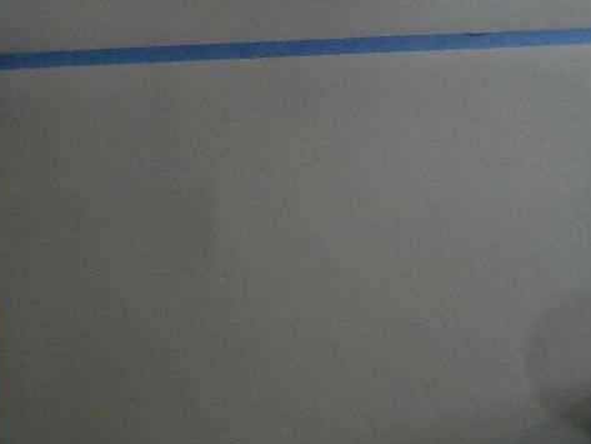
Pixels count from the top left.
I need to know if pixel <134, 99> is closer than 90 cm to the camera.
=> Yes
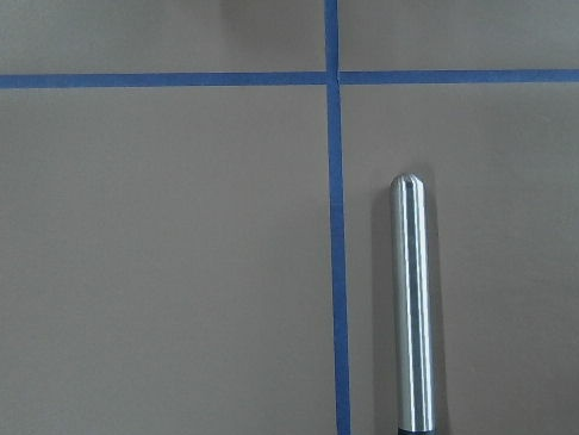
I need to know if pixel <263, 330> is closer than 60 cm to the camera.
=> Yes
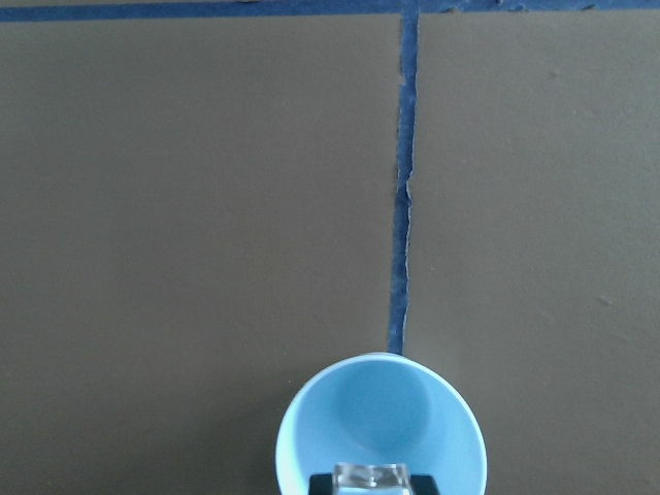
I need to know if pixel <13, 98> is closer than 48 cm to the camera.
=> Yes
